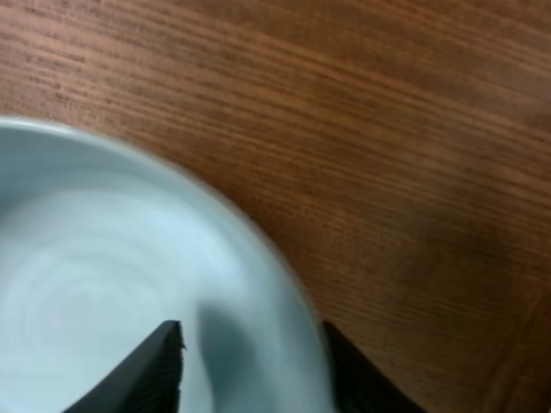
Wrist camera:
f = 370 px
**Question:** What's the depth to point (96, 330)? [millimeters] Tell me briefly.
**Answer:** 106 millimeters or so.

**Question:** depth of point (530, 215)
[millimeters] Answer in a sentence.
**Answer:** I'd say 126 millimeters.

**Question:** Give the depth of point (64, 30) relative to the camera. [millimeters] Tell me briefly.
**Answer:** Close to 98 millimeters.

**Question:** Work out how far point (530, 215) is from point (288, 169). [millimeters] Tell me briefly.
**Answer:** About 82 millimeters, straight-line.

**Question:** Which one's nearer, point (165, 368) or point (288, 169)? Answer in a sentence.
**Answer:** Point (165, 368) is in front.

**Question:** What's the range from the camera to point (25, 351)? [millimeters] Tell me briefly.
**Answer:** Close to 103 millimeters.

